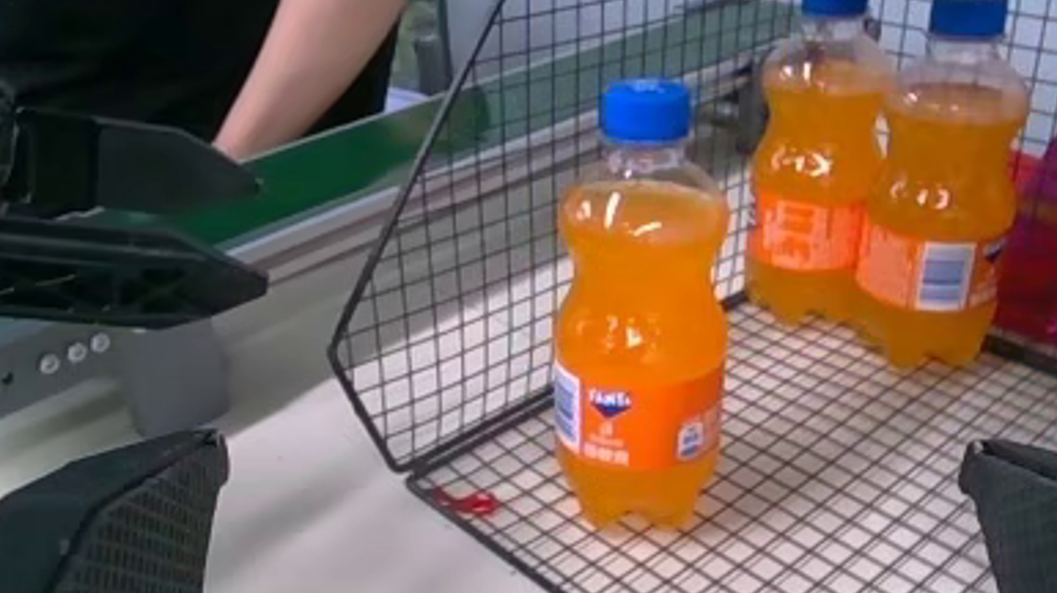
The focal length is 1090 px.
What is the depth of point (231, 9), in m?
0.885
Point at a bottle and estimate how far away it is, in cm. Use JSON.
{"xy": [643, 223], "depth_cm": 34.9}
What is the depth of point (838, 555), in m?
0.391
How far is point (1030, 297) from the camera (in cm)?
50.7
